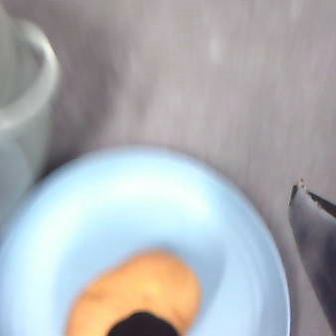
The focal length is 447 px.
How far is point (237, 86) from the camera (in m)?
0.384
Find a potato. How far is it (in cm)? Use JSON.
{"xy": [142, 292], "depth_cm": 25.5}
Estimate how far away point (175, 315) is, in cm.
25.3
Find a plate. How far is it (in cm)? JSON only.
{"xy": [137, 203], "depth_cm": 33.8}
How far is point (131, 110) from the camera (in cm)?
38.4
